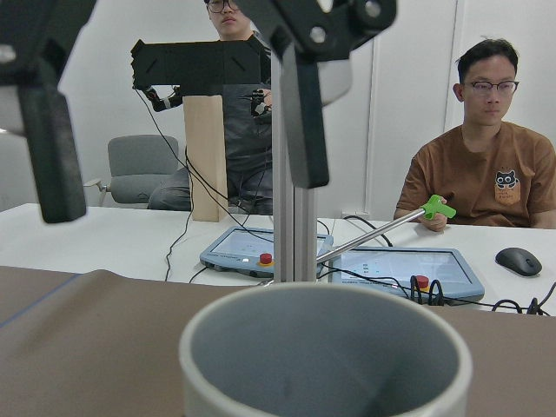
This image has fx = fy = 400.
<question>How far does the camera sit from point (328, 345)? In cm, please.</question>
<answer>15.6 cm</answer>
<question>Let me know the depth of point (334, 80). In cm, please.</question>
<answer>16.4 cm</answer>
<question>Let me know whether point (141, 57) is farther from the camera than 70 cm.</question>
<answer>Yes</answer>
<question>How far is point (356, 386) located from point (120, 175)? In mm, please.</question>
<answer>2638 mm</answer>
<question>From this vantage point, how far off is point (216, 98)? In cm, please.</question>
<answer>124.5 cm</answer>
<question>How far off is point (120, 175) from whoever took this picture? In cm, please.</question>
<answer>256.2 cm</answer>
